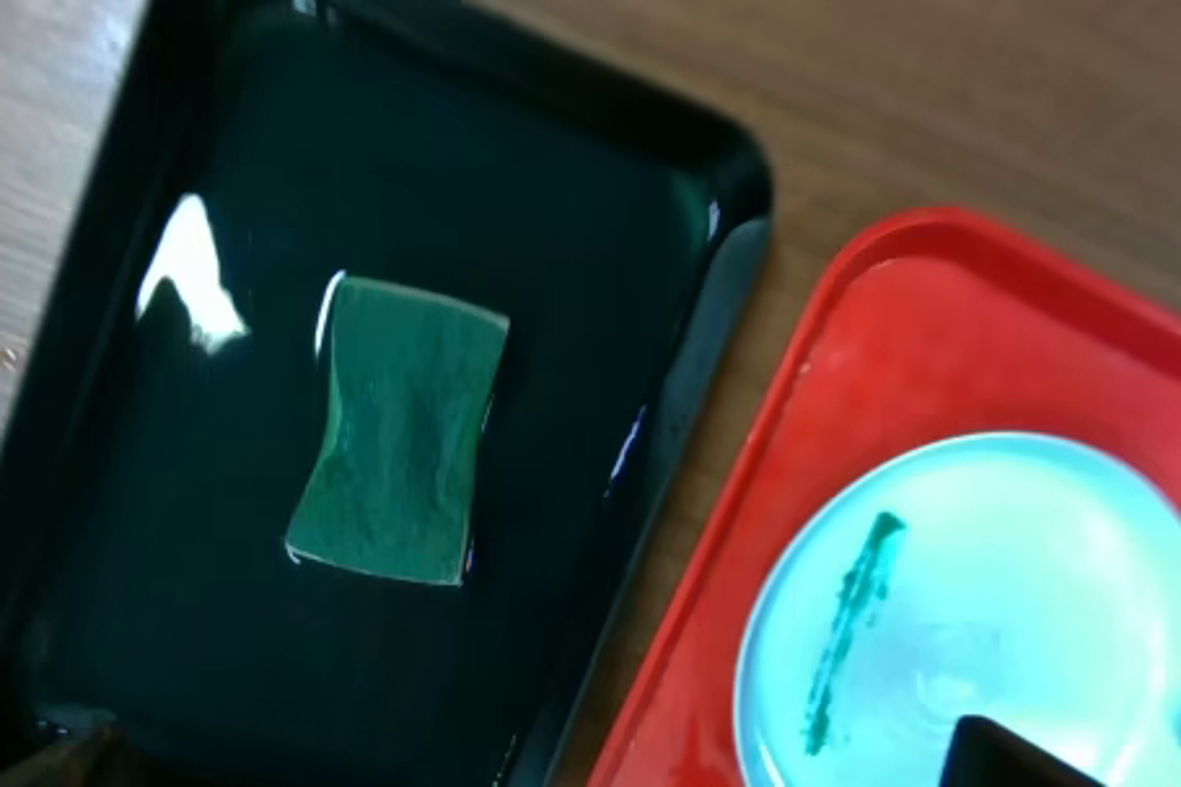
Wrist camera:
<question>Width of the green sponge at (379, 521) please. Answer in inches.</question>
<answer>1.8 in.</answer>
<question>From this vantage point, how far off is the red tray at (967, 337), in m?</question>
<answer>0.302 m.</answer>
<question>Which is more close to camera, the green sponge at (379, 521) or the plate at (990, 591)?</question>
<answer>The green sponge.</answer>
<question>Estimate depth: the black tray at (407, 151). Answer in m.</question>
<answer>0.274 m.</answer>
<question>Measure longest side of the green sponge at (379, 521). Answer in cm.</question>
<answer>8.8 cm.</answer>
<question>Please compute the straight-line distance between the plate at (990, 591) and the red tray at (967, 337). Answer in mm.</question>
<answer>95 mm.</answer>
